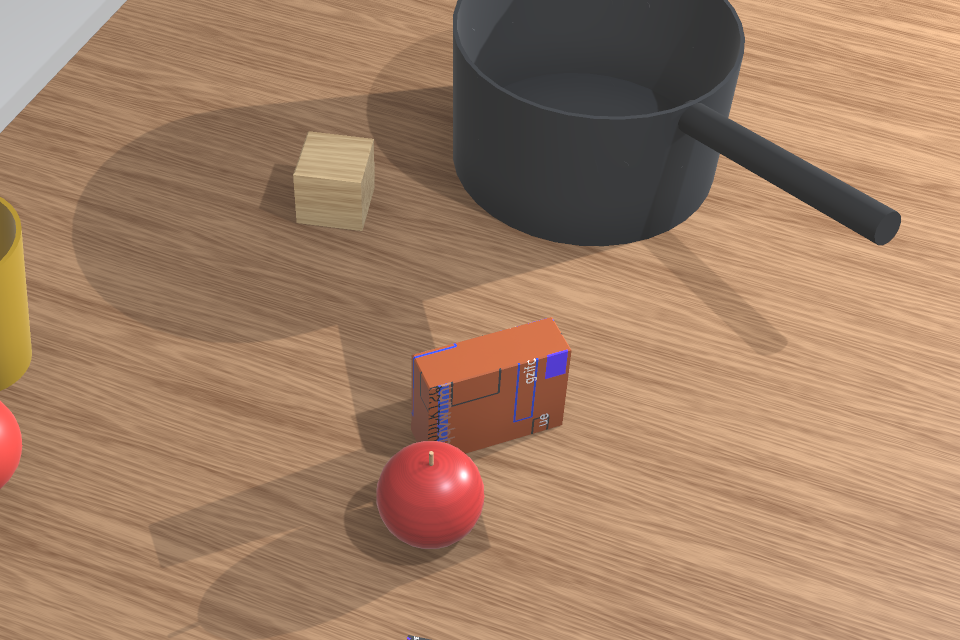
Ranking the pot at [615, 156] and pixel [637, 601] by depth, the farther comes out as the pot at [615, 156].
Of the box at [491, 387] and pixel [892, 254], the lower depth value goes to the box at [491, 387].
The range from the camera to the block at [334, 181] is 995 millimeters.
